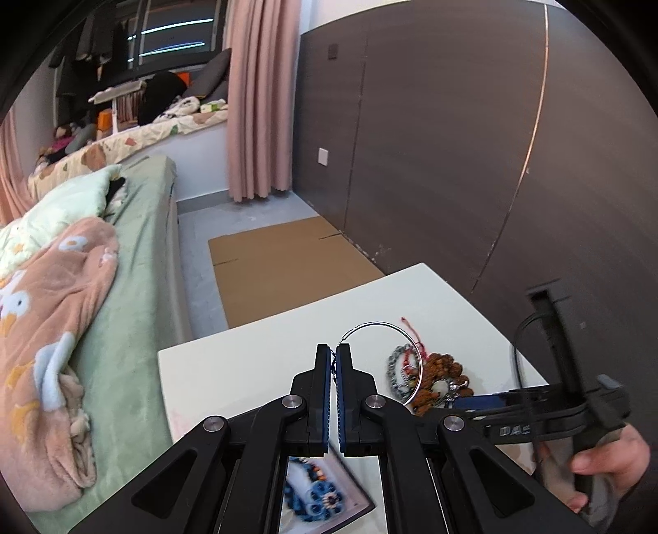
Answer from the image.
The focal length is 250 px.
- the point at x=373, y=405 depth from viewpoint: 7.6 centimetres
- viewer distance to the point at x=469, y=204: 64.9 centimetres
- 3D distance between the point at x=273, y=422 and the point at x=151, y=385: 26.8 centimetres
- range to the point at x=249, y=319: 88.0 centimetres
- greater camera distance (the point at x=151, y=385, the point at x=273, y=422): the point at x=151, y=385
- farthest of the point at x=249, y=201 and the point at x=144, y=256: the point at x=249, y=201
